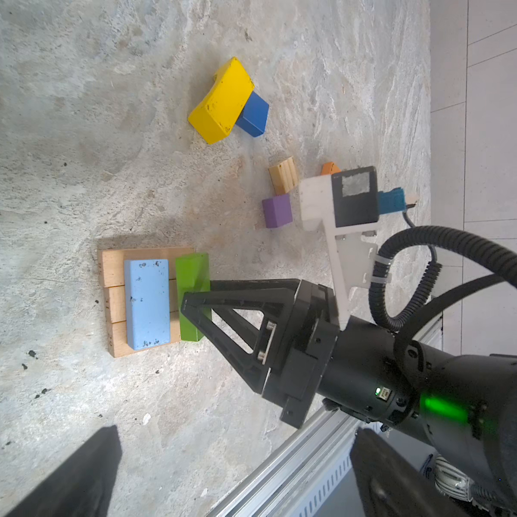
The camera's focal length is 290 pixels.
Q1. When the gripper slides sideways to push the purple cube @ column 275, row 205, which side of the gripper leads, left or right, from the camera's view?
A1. right

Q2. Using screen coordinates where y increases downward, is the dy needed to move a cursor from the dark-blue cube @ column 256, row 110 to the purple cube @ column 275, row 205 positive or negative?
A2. positive

